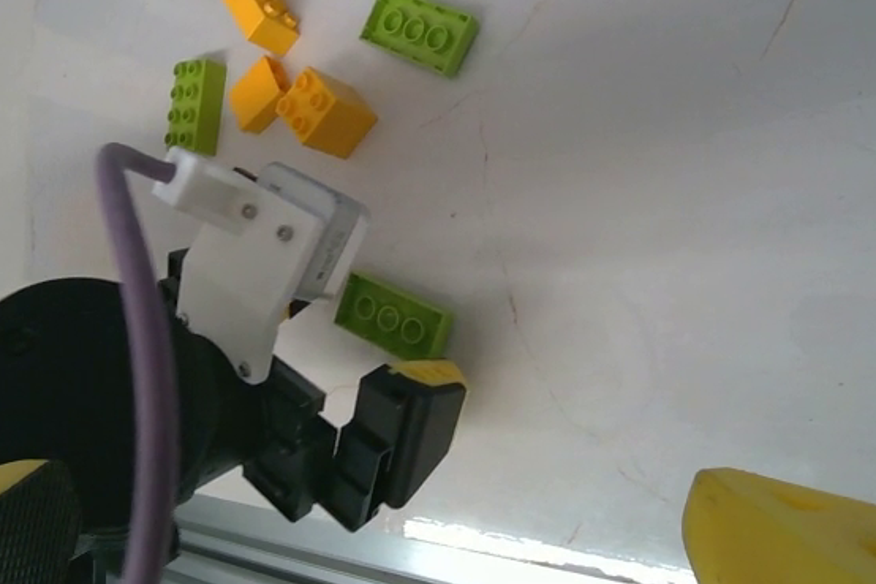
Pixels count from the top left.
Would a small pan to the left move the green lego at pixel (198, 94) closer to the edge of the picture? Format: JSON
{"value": "no"}

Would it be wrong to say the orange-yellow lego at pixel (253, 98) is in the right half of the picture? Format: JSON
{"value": "yes"}

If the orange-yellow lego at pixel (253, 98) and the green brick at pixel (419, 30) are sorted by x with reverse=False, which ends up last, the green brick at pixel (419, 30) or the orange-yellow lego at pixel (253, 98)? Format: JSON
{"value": "the green brick"}

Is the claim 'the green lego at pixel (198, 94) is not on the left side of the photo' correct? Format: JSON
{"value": "no"}

